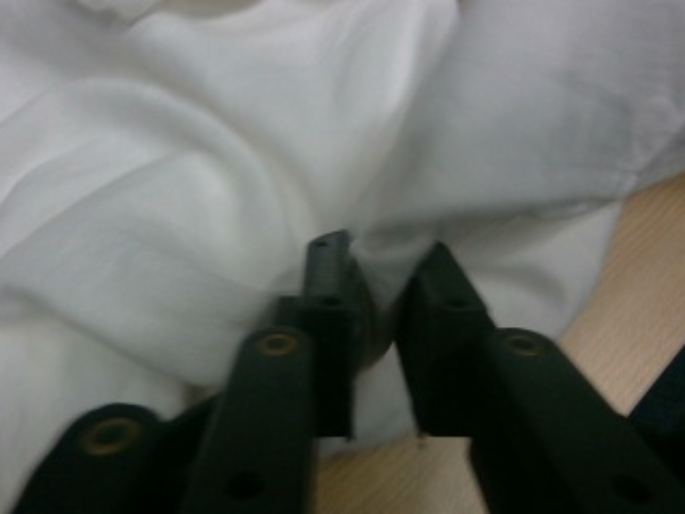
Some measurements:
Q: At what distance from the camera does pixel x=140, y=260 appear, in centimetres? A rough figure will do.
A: 13 centimetres.
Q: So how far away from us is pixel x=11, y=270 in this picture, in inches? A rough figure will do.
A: 5 inches.
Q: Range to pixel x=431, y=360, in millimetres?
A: 80 millimetres.
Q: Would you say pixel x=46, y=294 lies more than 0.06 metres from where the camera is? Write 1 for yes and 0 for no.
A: 1
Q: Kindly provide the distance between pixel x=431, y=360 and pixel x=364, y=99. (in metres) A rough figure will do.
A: 0.11 metres.
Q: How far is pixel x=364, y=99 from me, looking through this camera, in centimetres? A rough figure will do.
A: 16 centimetres.
